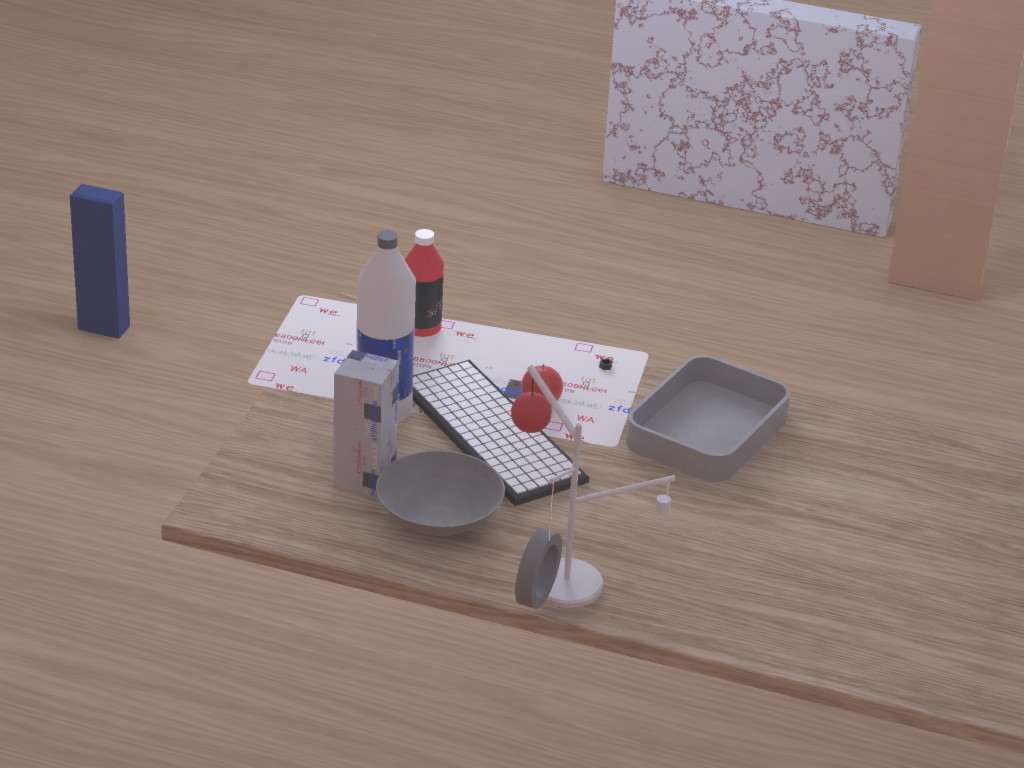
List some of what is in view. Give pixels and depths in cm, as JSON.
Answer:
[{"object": "ball", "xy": [531, 412], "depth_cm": 326.4}]

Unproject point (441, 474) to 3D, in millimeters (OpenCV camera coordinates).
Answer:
(-104, 134, 3530)

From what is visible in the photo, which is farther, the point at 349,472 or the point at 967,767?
the point at 967,767

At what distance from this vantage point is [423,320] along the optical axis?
386.5 cm

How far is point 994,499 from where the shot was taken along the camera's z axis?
141.10 inches

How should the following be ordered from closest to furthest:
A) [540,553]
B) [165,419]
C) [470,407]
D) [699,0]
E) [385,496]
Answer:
[540,553]
[385,496]
[470,407]
[165,419]
[699,0]

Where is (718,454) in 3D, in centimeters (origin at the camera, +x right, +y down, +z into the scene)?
(30.9, 10.5, 356.3)

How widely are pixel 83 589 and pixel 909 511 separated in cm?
169.5

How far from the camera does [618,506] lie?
3524 millimetres

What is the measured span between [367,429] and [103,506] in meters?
1.396

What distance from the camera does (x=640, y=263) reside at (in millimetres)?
5583

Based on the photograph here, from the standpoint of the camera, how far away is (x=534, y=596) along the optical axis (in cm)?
322.1

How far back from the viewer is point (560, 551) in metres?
3.282

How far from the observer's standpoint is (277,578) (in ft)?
14.898

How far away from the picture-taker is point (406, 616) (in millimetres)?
4465

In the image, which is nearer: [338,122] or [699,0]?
[699,0]

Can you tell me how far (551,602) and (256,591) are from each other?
1.307 metres

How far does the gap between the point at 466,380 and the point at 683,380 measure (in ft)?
1.130
